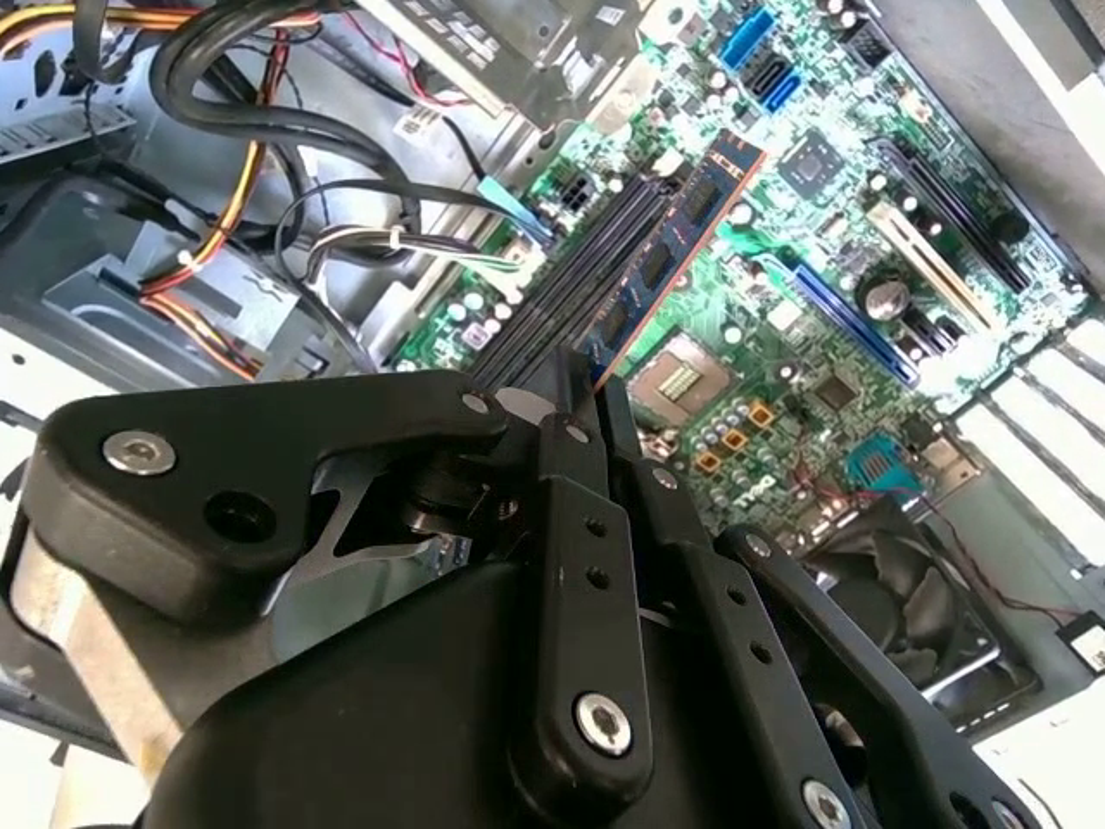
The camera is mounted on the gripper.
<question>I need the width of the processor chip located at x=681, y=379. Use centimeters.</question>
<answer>Looks like 4.1 cm.</answer>
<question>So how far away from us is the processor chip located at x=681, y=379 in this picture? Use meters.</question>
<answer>Roughly 0.343 m.</answer>
